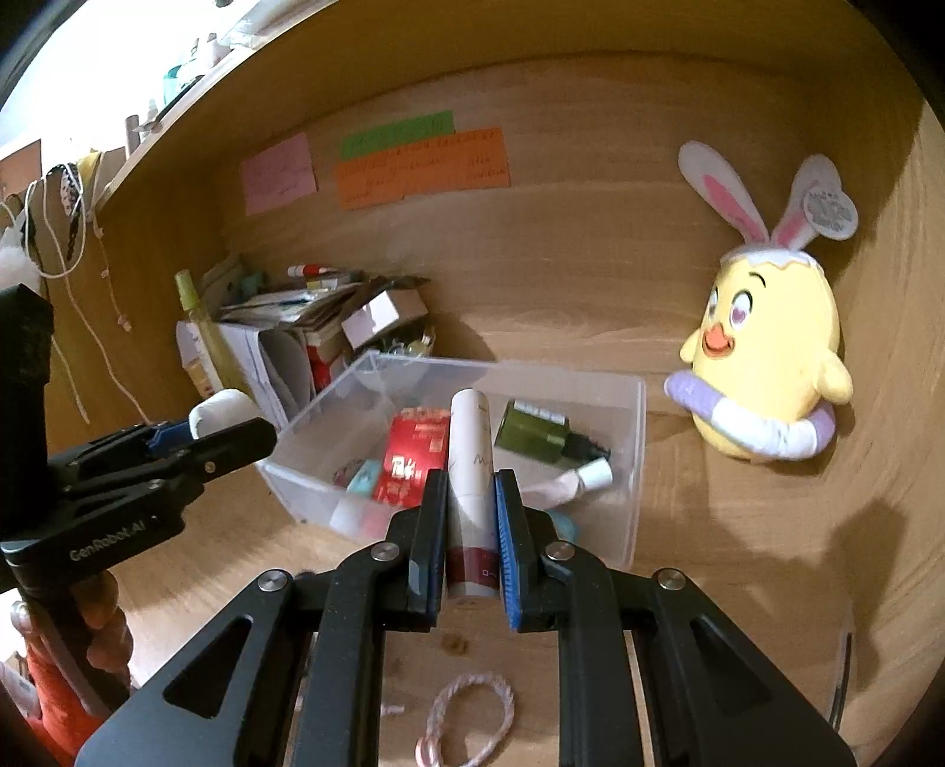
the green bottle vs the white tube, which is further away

the green bottle

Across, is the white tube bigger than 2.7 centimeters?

no

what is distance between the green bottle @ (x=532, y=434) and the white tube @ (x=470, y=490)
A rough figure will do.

18 centimeters

